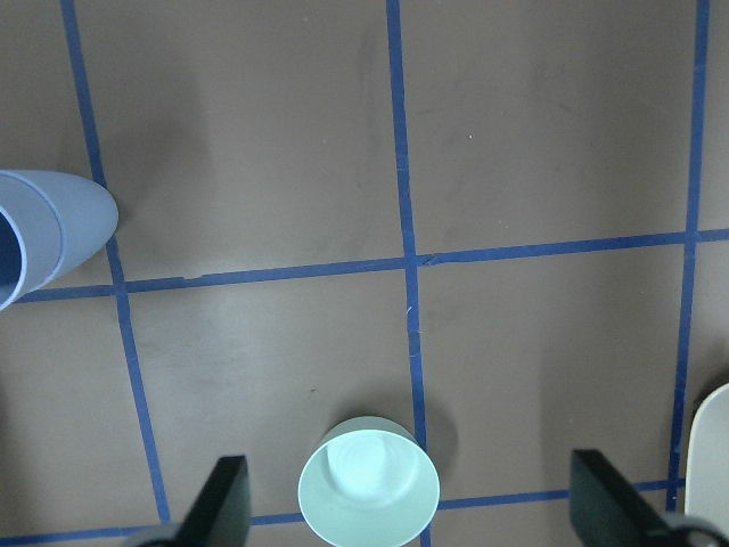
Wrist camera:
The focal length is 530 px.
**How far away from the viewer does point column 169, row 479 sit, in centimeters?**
Roughly 48.5 cm from the viewpoint.

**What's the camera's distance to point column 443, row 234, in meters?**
0.436 m, roughly.

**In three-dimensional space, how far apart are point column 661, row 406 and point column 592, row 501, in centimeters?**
Close to 41.0 cm.

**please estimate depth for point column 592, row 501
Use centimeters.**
Estimated at 13.1 cm.

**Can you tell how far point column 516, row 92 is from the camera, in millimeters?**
Maybe 410 mm.

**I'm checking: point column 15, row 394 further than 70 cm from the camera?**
Nope

